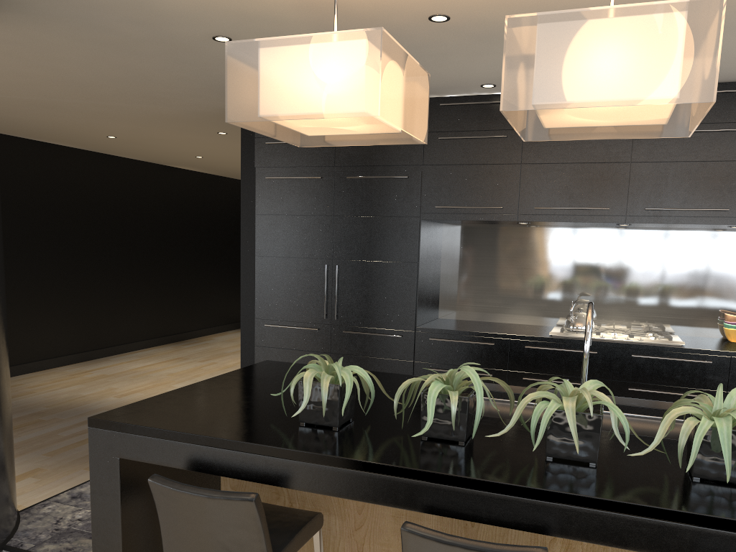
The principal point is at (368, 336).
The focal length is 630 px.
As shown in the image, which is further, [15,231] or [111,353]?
[111,353]

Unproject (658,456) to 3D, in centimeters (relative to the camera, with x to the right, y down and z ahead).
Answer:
(85, 35, 186)

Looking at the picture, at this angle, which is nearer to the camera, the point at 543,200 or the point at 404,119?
the point at 404,119

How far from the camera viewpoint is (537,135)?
2.27 metres

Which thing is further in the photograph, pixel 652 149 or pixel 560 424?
pixel 652 149

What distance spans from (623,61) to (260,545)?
1.66 metres

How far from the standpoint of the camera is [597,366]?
4462 mm

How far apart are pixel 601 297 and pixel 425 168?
68.8 inches

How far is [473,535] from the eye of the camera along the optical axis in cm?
227

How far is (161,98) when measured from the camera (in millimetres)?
4999

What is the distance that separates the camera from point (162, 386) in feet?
23.4

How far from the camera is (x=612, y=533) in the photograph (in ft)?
5.04

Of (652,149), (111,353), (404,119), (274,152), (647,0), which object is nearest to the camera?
(404,119)

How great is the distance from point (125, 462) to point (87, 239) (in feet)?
23.0

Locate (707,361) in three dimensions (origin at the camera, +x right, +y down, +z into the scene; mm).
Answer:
(2246, 161, 4196)

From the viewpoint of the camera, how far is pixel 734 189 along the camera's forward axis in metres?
4.03

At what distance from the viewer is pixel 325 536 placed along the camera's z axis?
2.49 metres

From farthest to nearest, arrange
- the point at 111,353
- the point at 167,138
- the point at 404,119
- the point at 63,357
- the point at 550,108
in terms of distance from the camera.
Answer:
the point at 111,353 > the point at 63,357 > the point at 167,138 > the point at 404,119 > the point at 550,108

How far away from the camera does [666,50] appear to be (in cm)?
163

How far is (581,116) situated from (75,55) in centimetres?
326

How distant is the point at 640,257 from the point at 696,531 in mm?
3841

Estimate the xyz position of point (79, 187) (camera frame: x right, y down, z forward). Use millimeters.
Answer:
(-3676, -1896, 8081)

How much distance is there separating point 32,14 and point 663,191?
381 cm
